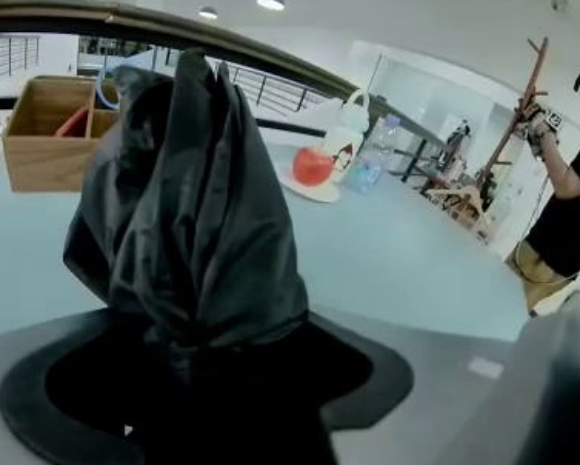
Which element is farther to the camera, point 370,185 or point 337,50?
point 337,50

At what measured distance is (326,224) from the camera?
1.333 ft

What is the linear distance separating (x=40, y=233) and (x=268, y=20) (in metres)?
6.202

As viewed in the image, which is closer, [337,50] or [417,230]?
[417,230]

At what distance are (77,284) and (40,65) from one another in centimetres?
783.4

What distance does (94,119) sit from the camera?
199mm

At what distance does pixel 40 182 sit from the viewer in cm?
16.3

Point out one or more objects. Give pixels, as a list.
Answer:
- umbrella [190, 207]

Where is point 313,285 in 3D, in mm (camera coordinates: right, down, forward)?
(28, 62, 283)

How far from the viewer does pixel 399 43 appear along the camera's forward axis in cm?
315.2

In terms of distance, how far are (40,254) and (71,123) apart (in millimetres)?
193

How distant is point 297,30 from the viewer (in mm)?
3944

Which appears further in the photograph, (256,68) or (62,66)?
(62,66)

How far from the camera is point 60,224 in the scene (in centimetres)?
16.6

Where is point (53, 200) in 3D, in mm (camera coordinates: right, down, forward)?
(-267, -27, 175)

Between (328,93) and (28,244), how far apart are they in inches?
39.16

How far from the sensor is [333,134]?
0.511 meters

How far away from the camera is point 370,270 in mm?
359
